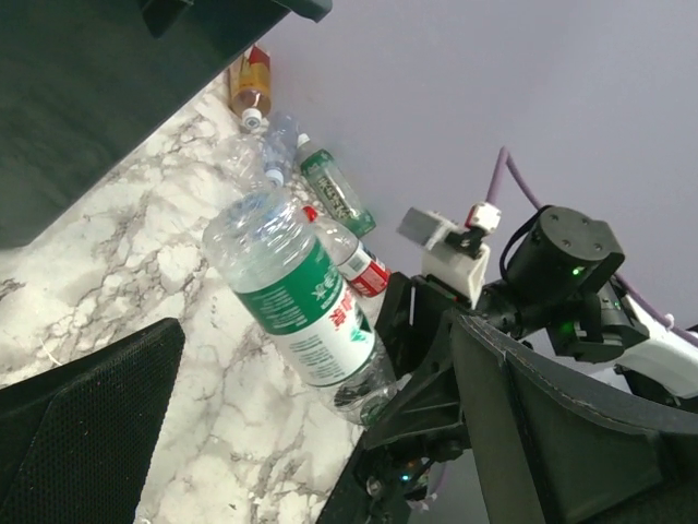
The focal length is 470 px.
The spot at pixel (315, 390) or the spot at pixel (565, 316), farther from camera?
the spot at pixel (565, 316)
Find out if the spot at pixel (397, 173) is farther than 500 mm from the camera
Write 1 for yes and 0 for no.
1
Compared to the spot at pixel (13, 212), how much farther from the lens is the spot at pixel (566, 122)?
403 mm
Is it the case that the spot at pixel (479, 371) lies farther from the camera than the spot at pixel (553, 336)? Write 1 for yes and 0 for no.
0
